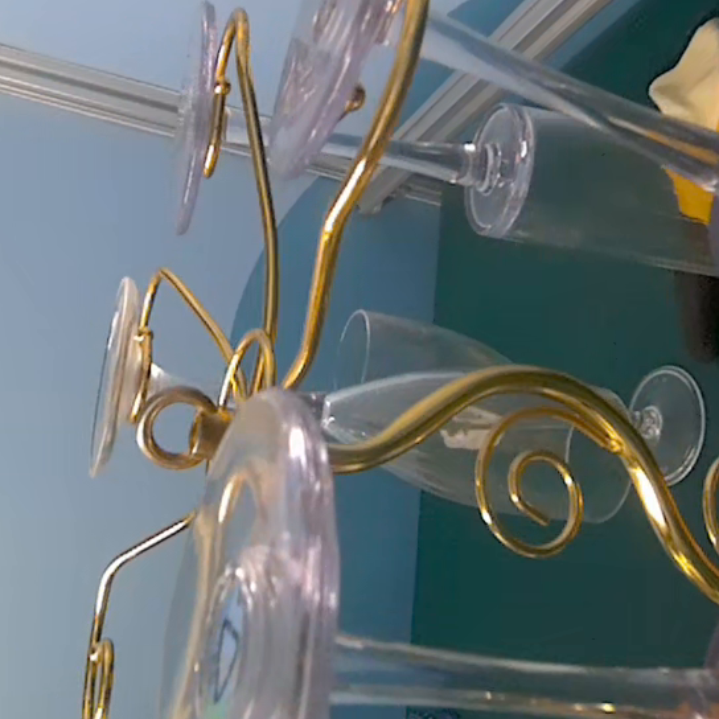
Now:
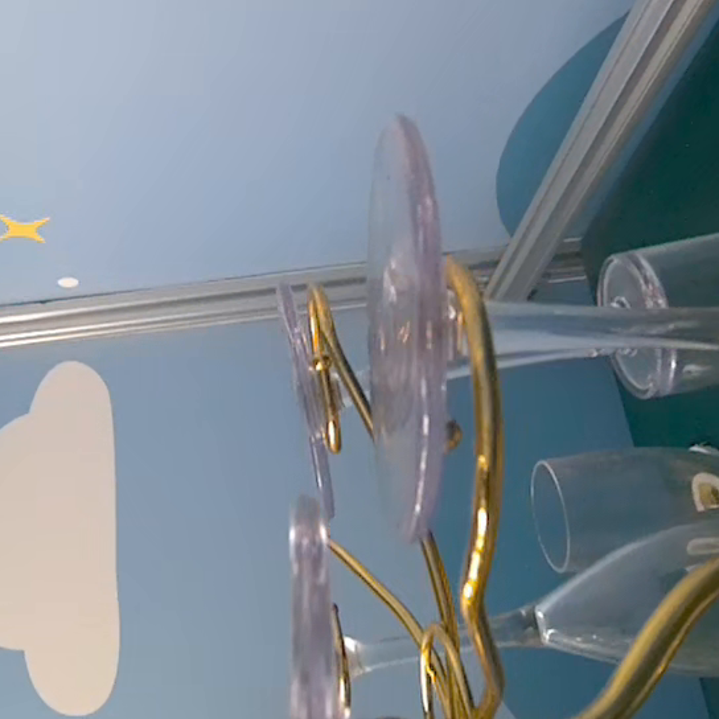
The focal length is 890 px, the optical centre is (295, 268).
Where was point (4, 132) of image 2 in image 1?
out of view
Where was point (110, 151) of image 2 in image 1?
out of view
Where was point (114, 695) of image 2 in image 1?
out of view
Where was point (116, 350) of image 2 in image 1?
out of view
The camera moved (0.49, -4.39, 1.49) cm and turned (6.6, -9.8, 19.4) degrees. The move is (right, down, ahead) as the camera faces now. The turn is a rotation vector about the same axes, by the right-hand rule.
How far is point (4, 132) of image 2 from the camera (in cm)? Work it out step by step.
Match in image 1: out of view, so can't triangulate
Depth ≈ 64.9 cm
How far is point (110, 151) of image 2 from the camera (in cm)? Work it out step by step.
Match in image 1: out of view, so can't triangulate
Depth ≈ 69.2 cm
